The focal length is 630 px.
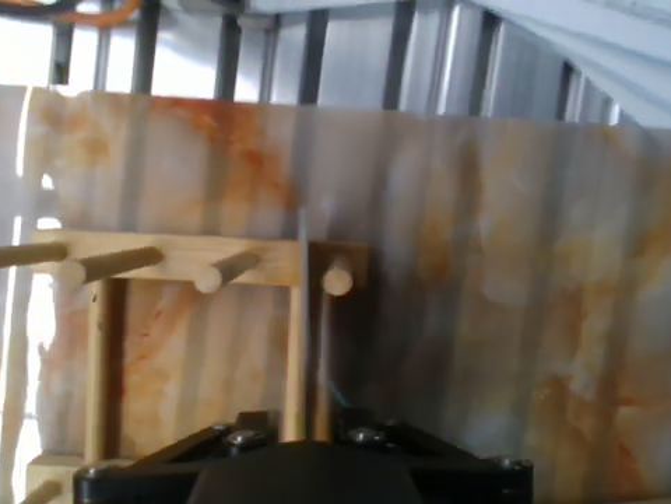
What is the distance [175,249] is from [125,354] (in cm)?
6.9

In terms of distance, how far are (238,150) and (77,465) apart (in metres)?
0.163

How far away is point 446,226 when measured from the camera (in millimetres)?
300

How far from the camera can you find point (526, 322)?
0.303 m

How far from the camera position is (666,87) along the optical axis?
11.38 inches

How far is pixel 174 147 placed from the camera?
29.9cm

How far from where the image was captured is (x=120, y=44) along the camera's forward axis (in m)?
0.297

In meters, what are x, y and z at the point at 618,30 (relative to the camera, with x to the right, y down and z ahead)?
(0.125, -0.098, 0.284)

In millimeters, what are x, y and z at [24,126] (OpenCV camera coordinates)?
(-149, -60, 299)

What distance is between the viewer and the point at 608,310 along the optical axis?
0.990ft

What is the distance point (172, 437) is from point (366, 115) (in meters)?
0.182

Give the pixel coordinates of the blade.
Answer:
[301,322]

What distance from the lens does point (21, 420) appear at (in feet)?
1.015

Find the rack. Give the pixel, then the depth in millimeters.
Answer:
[144, 262], 255 millimeters

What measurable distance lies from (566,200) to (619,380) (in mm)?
88

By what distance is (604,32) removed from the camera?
28.4 centimetres
